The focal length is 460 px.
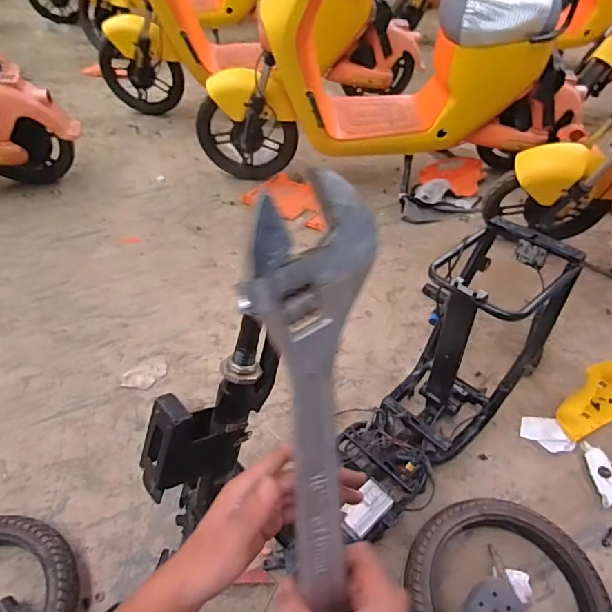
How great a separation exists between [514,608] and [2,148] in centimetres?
193.7

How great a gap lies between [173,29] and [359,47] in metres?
0.83

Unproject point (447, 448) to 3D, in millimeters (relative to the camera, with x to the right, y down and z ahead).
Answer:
(313, 313, 969)

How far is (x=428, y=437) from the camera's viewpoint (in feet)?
3.27

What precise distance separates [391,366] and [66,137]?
1435 mm

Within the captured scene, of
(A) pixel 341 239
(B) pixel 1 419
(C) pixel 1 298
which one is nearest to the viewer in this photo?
(A) pixel 341 239

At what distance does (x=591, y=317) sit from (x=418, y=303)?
1.693ft

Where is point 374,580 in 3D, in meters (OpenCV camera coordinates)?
(0.049, 0.192, 0.306)

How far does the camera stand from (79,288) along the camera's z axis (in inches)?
56.54

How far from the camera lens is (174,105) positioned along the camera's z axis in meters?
2.36

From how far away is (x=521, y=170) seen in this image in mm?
1361

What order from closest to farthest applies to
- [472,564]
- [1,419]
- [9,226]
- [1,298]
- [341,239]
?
[341,239] < [472,564] < [1,419] < [1,298] < [9,226]

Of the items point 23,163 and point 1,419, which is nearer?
point 1,419

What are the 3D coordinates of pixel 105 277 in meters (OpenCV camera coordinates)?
(-0.624, -0.085, 1.490)

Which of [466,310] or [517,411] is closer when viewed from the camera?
[466,310]

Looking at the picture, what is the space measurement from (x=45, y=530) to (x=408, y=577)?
0.69 m

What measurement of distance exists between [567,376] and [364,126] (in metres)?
1.12

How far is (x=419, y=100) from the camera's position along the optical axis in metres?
1.76

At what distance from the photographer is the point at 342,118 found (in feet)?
5.77

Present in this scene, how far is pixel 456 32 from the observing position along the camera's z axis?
146.5 cm

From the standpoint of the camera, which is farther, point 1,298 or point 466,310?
point 1,298

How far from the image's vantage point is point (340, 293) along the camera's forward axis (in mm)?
296

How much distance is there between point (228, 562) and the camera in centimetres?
30.1
